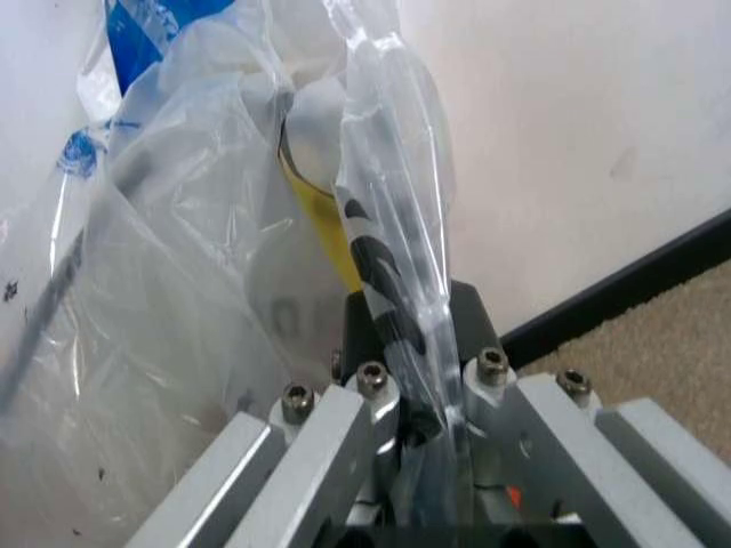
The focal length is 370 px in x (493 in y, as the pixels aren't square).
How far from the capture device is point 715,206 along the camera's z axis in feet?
1.426

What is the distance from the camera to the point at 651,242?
17.78 inches

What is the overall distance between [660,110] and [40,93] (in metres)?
0.659

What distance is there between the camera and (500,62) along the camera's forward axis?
37.4cm

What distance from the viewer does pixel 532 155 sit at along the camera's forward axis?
0.410 m

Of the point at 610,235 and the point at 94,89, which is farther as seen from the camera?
the point at 610,235

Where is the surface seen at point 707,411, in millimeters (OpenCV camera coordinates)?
(347, 102, 367)

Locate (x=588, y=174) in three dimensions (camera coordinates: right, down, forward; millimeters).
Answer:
(259, -86, 418)

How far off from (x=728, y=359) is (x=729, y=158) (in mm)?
170

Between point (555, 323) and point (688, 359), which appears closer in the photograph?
point (688, 359)

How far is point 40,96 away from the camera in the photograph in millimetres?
389

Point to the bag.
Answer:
(390, 262)

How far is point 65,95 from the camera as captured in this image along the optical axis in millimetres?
388

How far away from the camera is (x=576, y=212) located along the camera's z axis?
0.436 meters

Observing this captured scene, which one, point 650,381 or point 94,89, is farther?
point 650,381

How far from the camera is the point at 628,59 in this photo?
0.374 m

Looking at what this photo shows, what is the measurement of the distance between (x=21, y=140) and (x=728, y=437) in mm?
759

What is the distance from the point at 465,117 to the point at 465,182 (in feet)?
0.179
